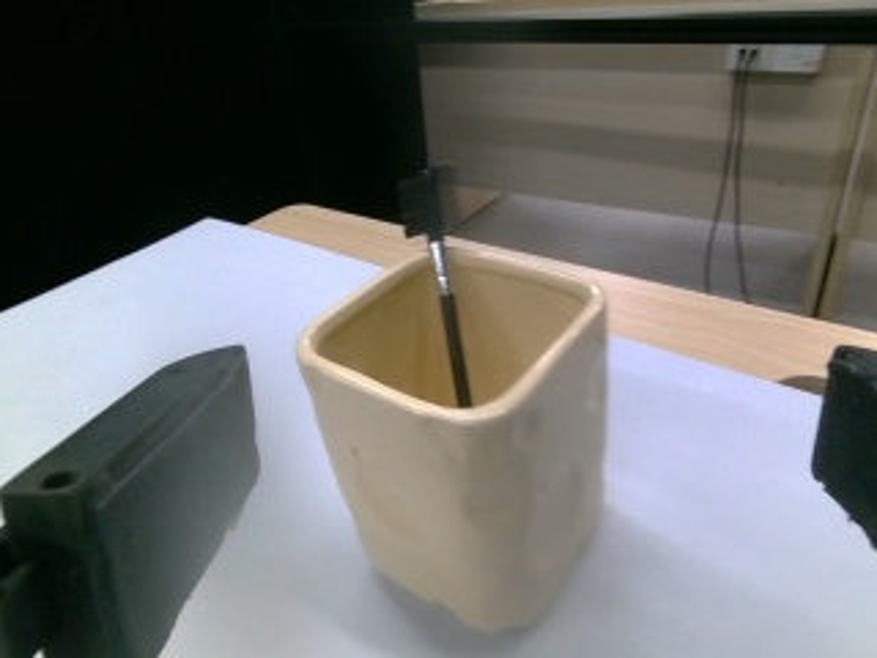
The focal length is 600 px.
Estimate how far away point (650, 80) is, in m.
1.312
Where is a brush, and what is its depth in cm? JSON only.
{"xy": [420, 190], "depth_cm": 22.4}
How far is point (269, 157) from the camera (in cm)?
107.0
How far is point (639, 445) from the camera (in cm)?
28.0
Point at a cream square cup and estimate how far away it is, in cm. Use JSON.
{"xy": [472, 483], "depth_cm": 16.1}
